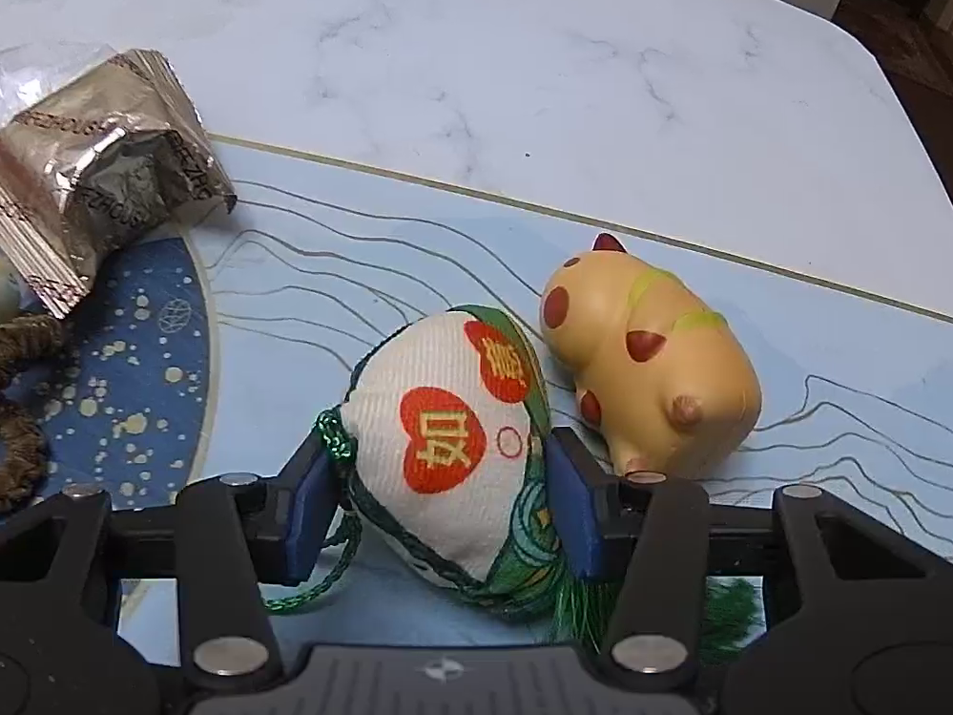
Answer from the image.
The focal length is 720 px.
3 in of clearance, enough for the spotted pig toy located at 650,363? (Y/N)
Y.
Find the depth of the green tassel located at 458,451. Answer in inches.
Close to 5.1 in.
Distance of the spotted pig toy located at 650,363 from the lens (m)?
Looks like 0.174 m.
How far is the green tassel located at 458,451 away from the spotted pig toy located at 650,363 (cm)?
I'd say 6.6 cm.
